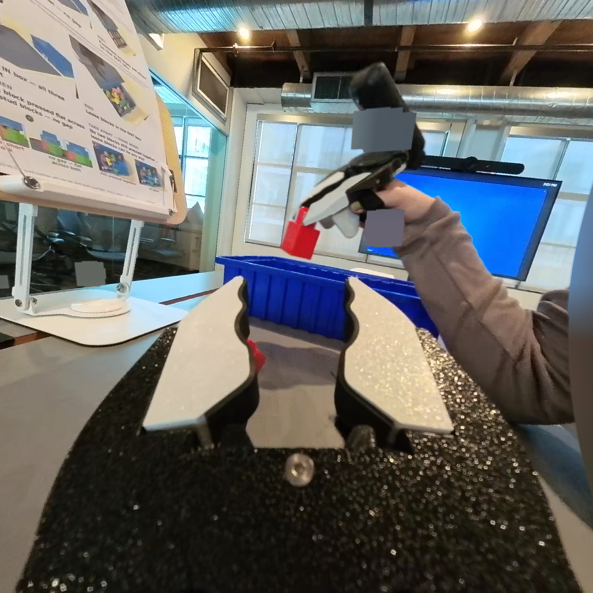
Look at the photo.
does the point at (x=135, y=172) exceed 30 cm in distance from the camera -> yep
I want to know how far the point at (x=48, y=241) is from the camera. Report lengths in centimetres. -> The camera is 233.3 cm from the point at (x=48, y=241).
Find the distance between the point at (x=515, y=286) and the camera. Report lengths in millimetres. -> It's about 3627 mm away.
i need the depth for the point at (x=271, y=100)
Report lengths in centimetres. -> The point at (x=271, y=100) sits about 395.5 cm away.
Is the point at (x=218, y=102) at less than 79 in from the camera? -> nope
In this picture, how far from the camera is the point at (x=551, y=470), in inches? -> That's 8.4 in.
